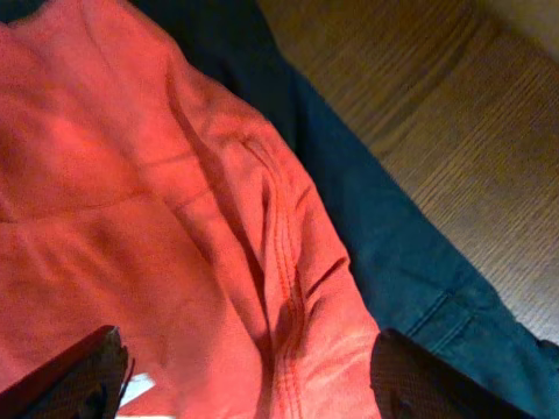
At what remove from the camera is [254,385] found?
6.61 inches

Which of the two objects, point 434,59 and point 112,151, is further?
point 434,59

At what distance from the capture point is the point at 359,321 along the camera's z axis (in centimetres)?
17.3

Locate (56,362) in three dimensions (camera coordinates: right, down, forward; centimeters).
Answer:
(-4.3, 2.9, 6.8)

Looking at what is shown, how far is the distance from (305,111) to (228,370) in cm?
13.1

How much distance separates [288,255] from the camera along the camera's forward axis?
0.173 meters

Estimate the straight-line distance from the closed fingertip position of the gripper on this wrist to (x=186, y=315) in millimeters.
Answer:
83

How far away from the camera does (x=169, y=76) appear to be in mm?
186

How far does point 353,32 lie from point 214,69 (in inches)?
3.51

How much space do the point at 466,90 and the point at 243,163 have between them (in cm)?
14.4

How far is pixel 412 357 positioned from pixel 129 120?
16.4cm

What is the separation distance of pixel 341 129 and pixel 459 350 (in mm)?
116

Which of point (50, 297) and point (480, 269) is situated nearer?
point (50, 297)

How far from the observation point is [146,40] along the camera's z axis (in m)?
0.185

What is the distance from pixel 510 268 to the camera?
8.37 inches

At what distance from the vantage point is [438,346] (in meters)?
0.176

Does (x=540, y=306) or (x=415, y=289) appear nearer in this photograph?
(x=415, y=289)

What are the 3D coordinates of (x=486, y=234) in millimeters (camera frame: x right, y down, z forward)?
(112, 14, 215)

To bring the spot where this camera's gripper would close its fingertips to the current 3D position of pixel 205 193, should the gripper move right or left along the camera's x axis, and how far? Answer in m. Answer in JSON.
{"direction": "left", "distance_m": 0.028}

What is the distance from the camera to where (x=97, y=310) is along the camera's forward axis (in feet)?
0.552

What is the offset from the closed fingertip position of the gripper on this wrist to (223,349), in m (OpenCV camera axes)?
(-0.017, 0.028, 0.071)

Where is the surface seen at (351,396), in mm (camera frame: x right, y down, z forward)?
(32, 84, 172)

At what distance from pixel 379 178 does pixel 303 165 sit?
37 millimetres

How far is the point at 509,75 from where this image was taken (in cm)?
22.9

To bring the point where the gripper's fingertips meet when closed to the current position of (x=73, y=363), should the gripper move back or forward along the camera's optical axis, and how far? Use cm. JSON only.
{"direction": "back", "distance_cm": 2.7}
